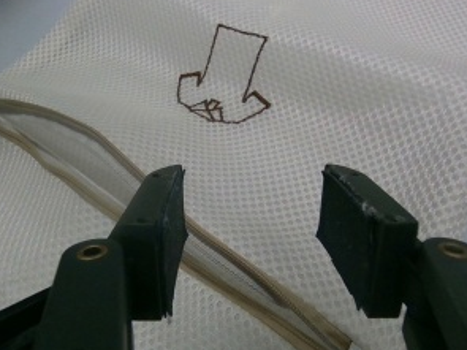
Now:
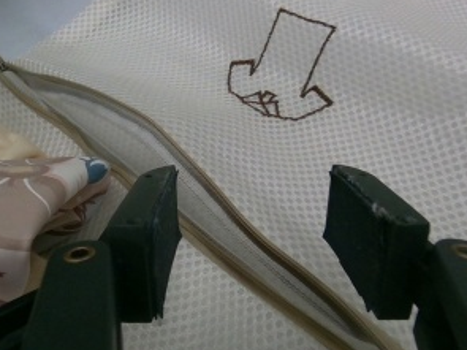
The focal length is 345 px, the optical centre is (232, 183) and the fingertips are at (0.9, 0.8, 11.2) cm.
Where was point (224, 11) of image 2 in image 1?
[170, 30]
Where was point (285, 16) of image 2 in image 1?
[223, 30]
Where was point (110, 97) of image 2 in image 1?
[68, 116]
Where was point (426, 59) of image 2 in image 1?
[346, 60]
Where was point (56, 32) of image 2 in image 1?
[19, 59]
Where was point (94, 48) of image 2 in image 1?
[54, 72]
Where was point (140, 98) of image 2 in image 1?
[96, 115]
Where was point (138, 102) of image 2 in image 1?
[94, 118]
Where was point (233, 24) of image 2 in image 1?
[179, 41]
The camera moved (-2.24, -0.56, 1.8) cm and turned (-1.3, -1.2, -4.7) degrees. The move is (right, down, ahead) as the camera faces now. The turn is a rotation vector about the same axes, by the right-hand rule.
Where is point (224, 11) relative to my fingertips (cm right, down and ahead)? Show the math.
In image 1: (170, 30)
Lens distortion: small
With the camera's turn undone = (170, 30) rotated by (1.3, 1.2, 4.7) degrees = (190, 17)
Parallax in x = 190 - 224 = -34 px
Pixels from centre = 190 - 232 = -42 px
Depth = (focal length · move right - pixels from centre · move ahead) / parallax = (345 · (-2.24) - (-42) · 1.8) / (-34) = (-772.8 - (-75.6)) / (-34) = -697.2 / (-34) = 20.5 cm
Right of the camera = (x - centre x) · depth / focal length = (224 - 232) · 20.5 / 345 = -0.5 cm
Down from the camera = (y - centre y) · depth / focal length = (11 - 183) · 20.5 / 345 = -10.2 cm
Offset = (right, down, depth) - fingertips = (-0.5, -10.2, 20.5) - (0.9, 0.8, 11.2) = (-1.4, -11.0, 9.3) cm
Between the fingers? no
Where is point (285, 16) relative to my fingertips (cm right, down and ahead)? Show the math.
In image 1: (223, 30)
Lens distortion: small
With the camera's turn undone = (223, 30) rotated by (1.3, 1.2, 4.7) degrees = (243, 21)
Parallax in x = 243 - 285 = -42 px
Pixels from centre = 243 - 232 = 11 px
Depth = (focal length · move right - pixels from centre · move ahead) / parallax = (345 · (-2.24) - 11 · 1.8) / (-42) = (-772.8 - 19.8) / (-42) = -792.6 / (-42) = 18.9 cm
Right of the camera = (x - centre x) · depth / focal length = (285 - 232) · 18.9 / 345 = 2.9 cm
Down from the camera = (y - centre y) · depth / focal length = (16 - 183) · 18.9 / 345 = -9.1 cm
Offset = (right, down, depth) - fingertips = (2.9, -9.1, 18.9) - (0.9, 0.8, 11.2) = (2.0, -9.9, 7.7) cm
Between the fingers? no
